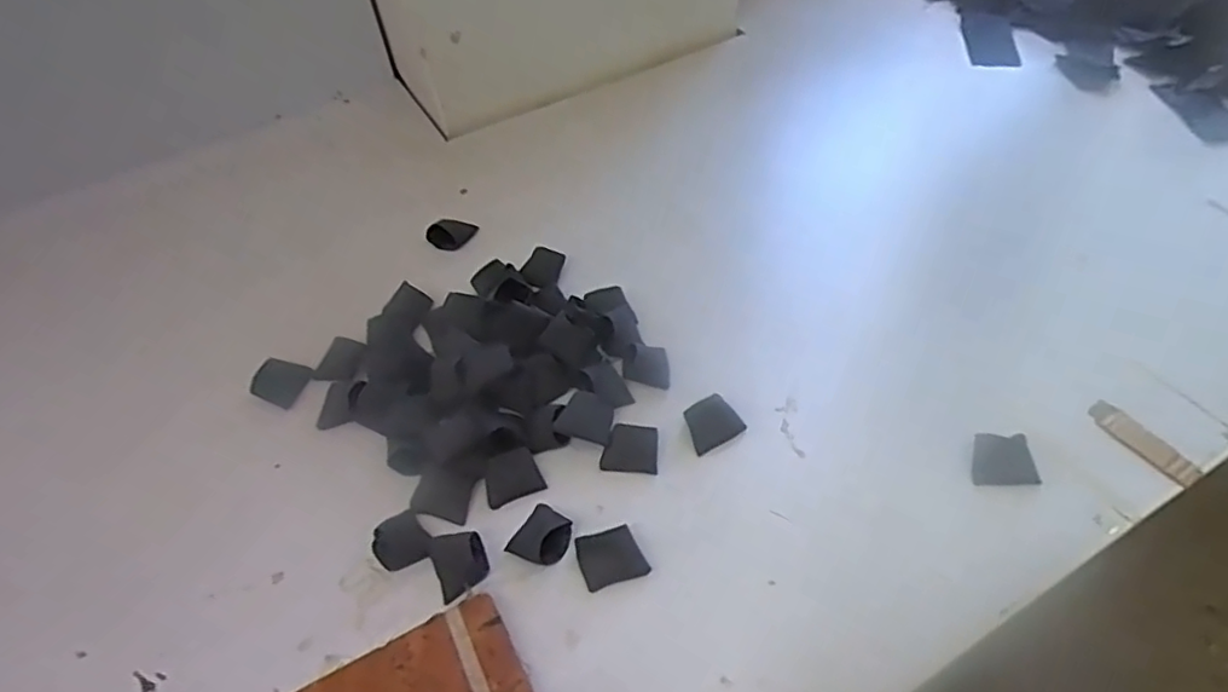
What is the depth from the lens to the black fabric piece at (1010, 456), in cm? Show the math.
Edges: (971, 474), (1038, 474)
Physical size parallel to the image plane ≈ 4.8 cm
Apparent size = 1038 − 971 = 67 px
Focal length ≈ 720 px
Depth = focal length × physical size ÷ apparent size = 720 × 4.8 ÷ 67 = 51.6 cm
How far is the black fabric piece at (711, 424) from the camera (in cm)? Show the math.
Edges: (695, 451), (745, 424)
Physical size parallel to the image plane ≈ 4.4 cm
Apparent size = √((745 − 695)² + (451 − 424)²) = 57 px
Depth = focal length × physical size ÷ apparent size = 720 × 4.4 ÷ 57 = 55.6 cm
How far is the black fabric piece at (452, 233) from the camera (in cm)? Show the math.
Edges: (427, 228), (473, 237)
Physical size parallel to the image plane ≈ 4.7 cm
Apparent size = √((473 − 427)² + (237 − 228)²) = 47 px
Depth = focal length × physical size ÷ apparent size = 720 × 4.7 ÷ 47 = 72.0 cm
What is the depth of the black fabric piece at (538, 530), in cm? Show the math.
Edges: (559, 512), (528, 561)
Physical size parallel to the image plane ≈ 4.0 cm
Apparent size = √((559 − 528)² + (561 − 512)²) = 58 px
Depth = focal length × physical size ÷ apparent size = 720 × 4.0 ÷ 58 = 49.7 cm
